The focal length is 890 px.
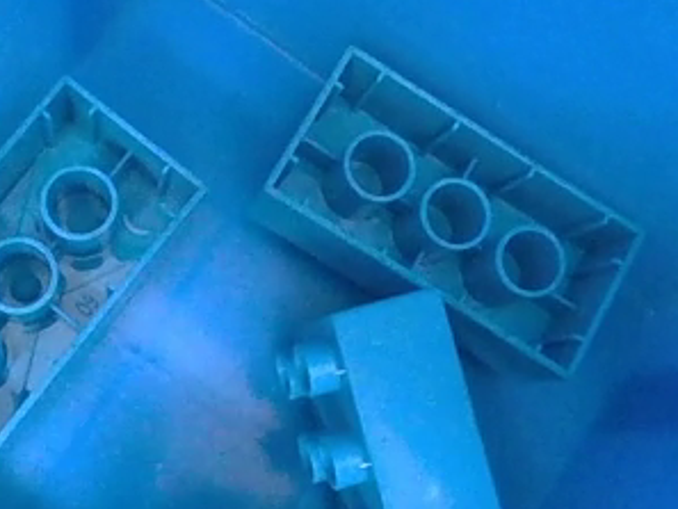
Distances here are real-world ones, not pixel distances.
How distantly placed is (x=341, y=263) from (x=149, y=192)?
3.8cm

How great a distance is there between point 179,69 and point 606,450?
108mm

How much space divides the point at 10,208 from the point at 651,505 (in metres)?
0.120

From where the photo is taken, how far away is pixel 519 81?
0.149 metres

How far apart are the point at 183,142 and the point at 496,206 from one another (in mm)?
60

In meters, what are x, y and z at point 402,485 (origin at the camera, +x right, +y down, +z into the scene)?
(0.010, 0.037, 0.145)

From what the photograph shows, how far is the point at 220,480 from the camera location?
0.166 metres

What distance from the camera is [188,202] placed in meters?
0.152

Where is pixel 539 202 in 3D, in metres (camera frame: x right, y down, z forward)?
(0.035, -0.009, 0.167)

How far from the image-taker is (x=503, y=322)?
16.9cm

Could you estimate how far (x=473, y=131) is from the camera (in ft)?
0.523

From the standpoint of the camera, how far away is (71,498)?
15.8 centimetres

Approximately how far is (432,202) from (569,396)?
4.8cm

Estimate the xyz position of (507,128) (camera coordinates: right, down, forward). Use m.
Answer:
(0.028, -0.021, 0.162)

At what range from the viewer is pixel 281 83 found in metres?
0.176

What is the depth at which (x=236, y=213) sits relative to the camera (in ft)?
0.572

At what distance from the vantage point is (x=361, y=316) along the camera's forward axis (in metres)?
0.149
